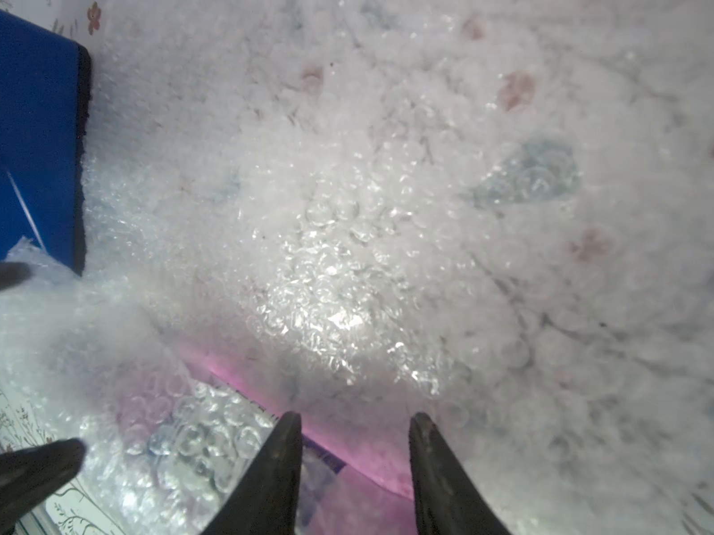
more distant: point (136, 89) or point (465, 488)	point (136, 89)
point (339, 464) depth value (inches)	5.2
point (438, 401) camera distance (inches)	4.4
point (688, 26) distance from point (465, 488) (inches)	4.8
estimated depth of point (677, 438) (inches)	3.4
